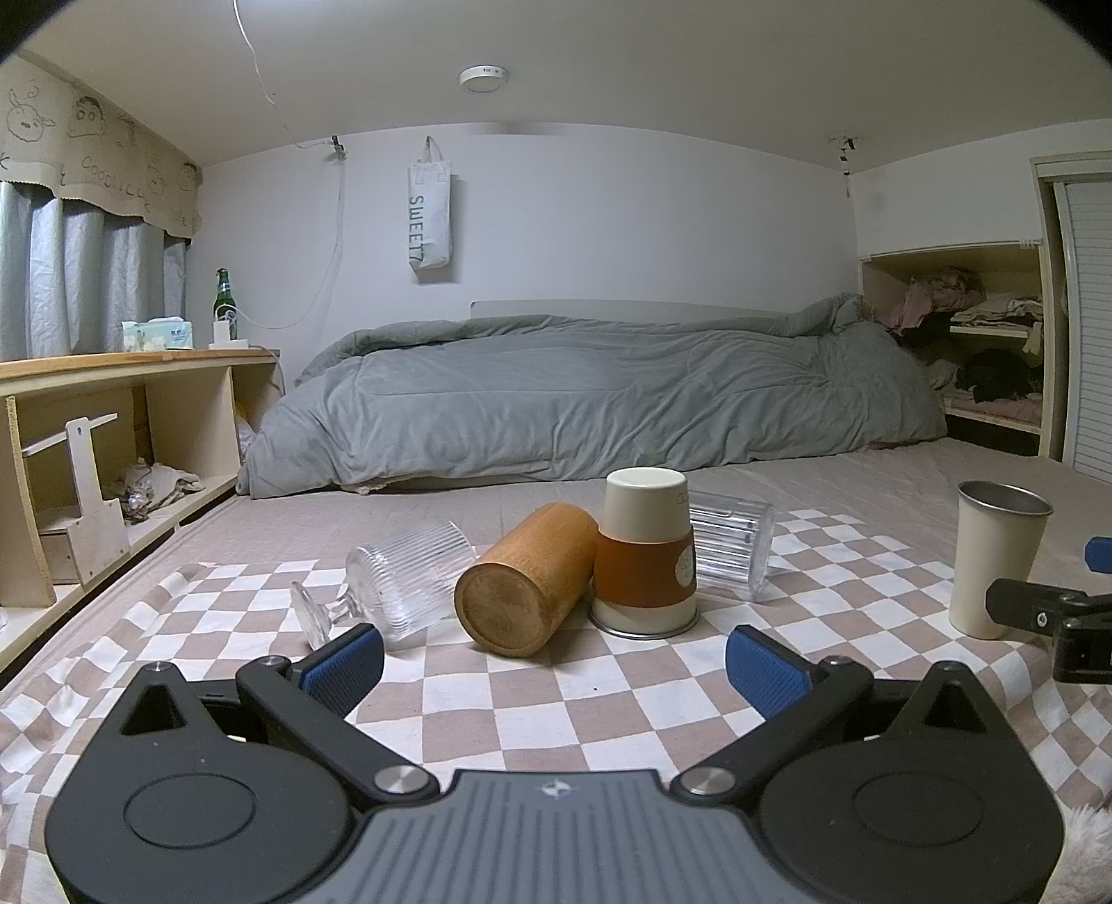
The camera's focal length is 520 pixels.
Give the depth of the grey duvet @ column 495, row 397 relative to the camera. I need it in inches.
41.5 in

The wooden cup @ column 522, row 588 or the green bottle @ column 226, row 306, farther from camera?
The green bottle

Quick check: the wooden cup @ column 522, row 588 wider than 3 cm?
Yes

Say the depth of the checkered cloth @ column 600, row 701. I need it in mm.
274 mm

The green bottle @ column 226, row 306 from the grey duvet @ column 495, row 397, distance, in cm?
83.9 cm

